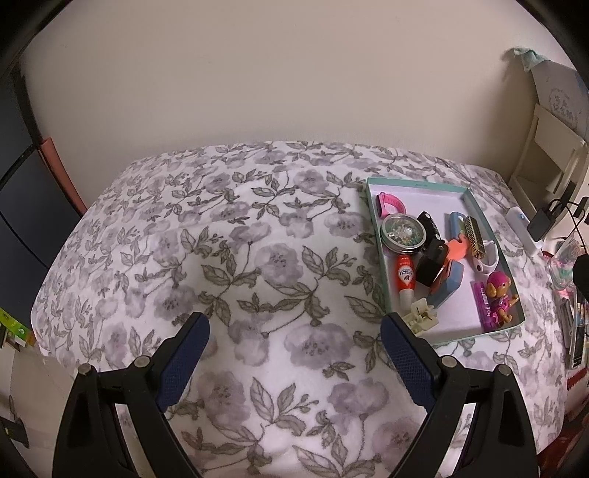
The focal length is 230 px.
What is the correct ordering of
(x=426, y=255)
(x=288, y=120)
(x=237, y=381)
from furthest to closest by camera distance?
(x=288, y=120)
(x=426, y=255)
(x=237, y=381)

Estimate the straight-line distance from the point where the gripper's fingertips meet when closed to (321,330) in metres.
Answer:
0.146

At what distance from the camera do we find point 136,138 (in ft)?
2.039

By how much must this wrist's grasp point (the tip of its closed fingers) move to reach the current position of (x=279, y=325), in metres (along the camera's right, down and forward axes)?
(-0.017, 0.055, 0.138)

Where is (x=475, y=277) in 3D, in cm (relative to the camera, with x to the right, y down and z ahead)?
(28.4, 3.8, 26.9)

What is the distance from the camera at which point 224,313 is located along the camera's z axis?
0.283 meters

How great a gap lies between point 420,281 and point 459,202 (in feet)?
0.787

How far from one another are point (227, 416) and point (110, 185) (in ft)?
2.690

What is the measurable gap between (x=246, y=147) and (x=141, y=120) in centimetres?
44.7

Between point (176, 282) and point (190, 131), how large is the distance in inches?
21.06

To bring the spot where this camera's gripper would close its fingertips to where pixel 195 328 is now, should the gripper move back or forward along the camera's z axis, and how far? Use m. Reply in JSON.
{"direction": "back", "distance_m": 0.033}

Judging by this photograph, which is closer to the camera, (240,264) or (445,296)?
(445,296)

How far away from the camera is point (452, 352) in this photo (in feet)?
0.706

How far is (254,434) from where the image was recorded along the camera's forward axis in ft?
0.610

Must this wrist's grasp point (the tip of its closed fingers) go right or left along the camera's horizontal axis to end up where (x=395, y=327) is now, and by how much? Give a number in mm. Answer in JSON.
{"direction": "right", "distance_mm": 50}

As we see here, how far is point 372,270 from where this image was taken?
0.993 ft

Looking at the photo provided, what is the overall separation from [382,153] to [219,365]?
545 mm

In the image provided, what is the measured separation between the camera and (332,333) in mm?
256

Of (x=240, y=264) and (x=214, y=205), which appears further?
(x=214, y=205)

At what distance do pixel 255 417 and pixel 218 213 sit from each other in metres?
0.343

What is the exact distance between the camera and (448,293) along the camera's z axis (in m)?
0.209

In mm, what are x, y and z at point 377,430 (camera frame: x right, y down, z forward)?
(92, 193, 177)

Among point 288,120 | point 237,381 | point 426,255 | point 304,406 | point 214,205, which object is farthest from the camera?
point 288,120

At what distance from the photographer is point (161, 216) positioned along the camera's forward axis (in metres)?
0.424

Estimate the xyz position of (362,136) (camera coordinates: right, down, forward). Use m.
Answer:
(0.180, -0.305, 0.518)

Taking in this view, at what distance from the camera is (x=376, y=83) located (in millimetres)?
402

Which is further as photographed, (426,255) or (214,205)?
(214,205)
